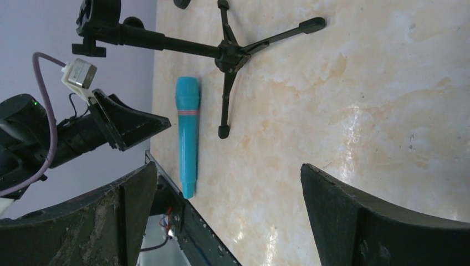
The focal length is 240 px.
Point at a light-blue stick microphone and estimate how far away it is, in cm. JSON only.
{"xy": [187, 96], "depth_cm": 43.7}
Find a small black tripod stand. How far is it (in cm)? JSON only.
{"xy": [100, 27], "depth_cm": 19.7}
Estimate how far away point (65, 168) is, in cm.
73.4
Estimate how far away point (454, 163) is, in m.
0.144
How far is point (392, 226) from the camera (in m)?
0.063
